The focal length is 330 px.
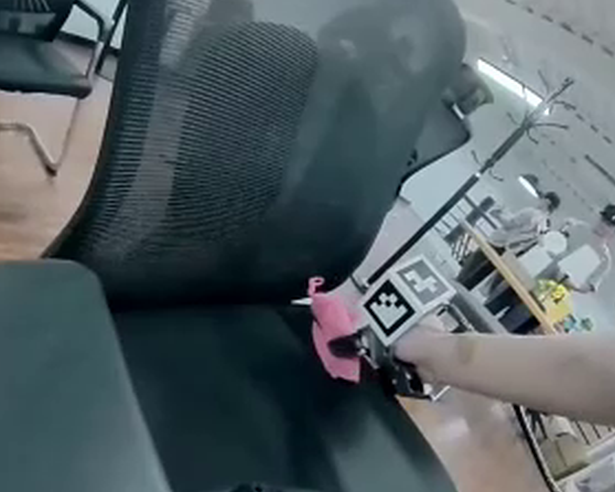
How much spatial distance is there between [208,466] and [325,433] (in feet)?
0.541

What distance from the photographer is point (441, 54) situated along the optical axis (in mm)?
422

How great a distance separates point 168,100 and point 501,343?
0.368 m

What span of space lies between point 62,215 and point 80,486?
1163 millimetres

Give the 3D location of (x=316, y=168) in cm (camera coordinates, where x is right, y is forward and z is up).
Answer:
(1.0, 38.1, 8.6)

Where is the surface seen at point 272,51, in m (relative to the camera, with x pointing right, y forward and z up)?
(-0.026, 0.286, 0.170)

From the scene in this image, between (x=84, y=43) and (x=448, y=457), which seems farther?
(x=84, y=43)

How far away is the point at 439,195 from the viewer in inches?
149.89

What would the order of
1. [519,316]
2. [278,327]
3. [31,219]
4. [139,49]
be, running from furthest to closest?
[519,316], [31,219], [278,327], [139,49]

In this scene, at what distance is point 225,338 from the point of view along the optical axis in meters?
0.407

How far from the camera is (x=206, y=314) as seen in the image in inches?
16.60

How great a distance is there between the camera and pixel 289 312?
1.703ft

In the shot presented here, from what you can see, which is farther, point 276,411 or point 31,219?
point 31,219

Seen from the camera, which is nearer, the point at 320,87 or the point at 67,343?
the point at 67,343

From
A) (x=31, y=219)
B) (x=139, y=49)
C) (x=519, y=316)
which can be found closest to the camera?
(x=139, y=49)

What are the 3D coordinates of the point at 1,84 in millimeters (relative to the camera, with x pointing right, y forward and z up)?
(-784, 676, 498)

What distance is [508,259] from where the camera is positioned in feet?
4.937

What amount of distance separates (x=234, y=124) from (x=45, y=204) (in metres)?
1.012

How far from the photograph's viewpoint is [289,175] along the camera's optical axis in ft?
1.196

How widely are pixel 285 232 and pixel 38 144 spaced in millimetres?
1288

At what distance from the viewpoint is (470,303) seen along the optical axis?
44.0 centimetres

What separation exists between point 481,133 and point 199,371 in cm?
450.5

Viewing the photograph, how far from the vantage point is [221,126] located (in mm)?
288
